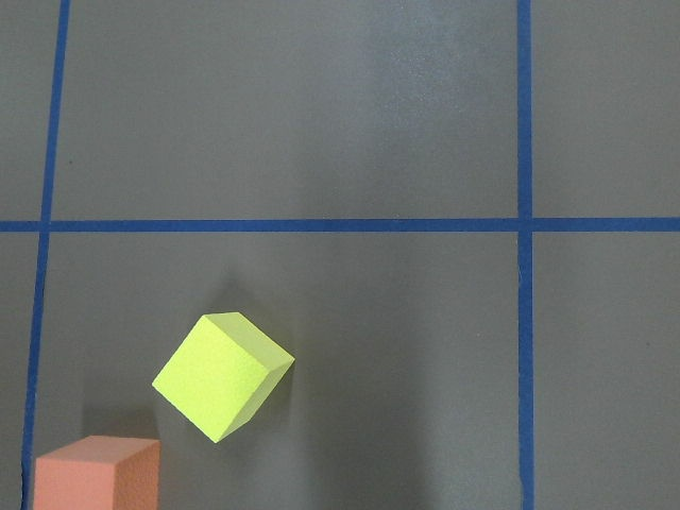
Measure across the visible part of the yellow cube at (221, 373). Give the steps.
Physical size ≈ 8.2 cm
Opposite edges: (187, 418), (257, 327)
Size in the image = √((257 − 187)² + (418 − 327)²) = 115 px
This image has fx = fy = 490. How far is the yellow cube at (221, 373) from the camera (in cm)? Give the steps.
Distance = focal length × physical size / size in the image = 490 × 8.2 / 115 = 34.9 cm
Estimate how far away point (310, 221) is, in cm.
38.9
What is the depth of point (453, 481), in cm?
35.5
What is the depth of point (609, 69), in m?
0.360
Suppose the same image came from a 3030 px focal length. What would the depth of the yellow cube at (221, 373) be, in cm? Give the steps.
Distance = focal length × physical size / size in the image = 3030 × 8.2 / 115 = 216.1 cm
